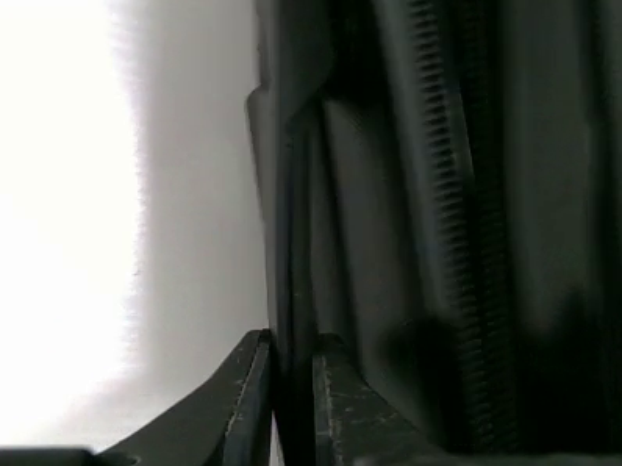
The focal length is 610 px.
Input: which one is more distant the point at (136, 280) or the point at (194, 465)
Output: It would be the point at (136, 280).
Input: i need the depth for the point at (138, 329)
Output: Around 187 mm.
Input: How far off is the point at (344, 152) from whoever took this picture?
Output: Maybe 143 mm.
